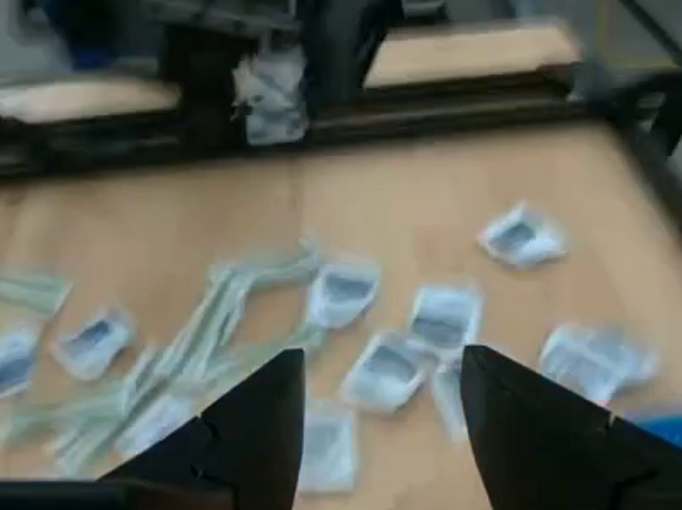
(1) Could you tell me the width of the white packet located at <523, 239>? Give it in centimetres. Tell me briefly.
Solution: Just about 4.8 centimetres.
(2) what depth is the white packet located at <523, 239> at
Give it in centimetres. Tell me briefly.
Solution: About 41.6 centimetres.
